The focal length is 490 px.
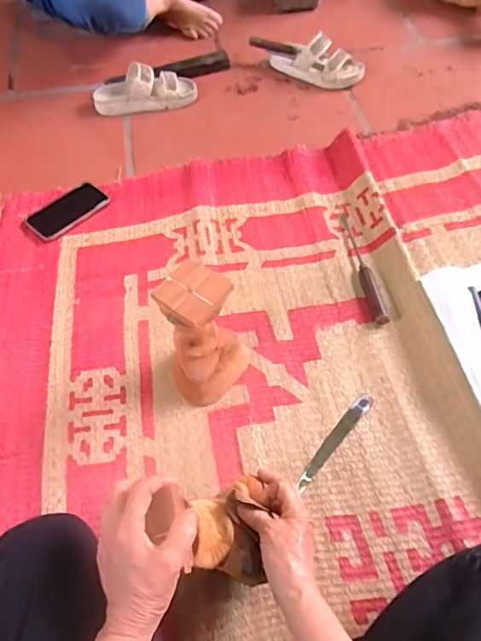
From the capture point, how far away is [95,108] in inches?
42.37

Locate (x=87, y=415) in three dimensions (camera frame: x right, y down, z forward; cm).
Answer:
(-21.8, 13.5, 69.6)

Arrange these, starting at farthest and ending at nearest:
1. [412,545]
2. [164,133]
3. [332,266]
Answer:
[164,133]
[332,266]
[412,545]

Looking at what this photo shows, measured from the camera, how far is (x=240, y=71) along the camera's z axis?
1.149 meters

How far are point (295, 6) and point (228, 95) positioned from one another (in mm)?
373

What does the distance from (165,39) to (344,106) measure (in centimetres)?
51.8

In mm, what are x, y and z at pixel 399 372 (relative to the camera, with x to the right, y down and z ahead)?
(235, 78, 723)

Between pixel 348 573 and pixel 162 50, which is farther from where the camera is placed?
pixel 162 50

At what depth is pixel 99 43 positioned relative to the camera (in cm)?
118.9

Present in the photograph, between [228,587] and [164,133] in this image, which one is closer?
[228,587]

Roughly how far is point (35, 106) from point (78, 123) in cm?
12.8

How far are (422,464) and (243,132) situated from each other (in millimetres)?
756

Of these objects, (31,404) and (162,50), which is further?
(162,50)

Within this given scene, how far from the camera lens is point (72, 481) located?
25.57 inches

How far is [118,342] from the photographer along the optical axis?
76.3 centimetres

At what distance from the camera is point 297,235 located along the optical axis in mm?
872

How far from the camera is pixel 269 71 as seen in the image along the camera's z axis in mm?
1148

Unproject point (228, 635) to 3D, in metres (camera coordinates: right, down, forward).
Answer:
(-0.013, 0.357, 0.554)

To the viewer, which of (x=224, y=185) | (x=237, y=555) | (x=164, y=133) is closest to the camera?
(x=237, y=555)

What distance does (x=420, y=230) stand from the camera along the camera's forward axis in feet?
2.850

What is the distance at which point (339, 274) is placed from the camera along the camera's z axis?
2.696 feet

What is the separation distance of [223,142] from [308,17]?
1.710 ft

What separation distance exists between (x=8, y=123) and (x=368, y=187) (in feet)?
2.511
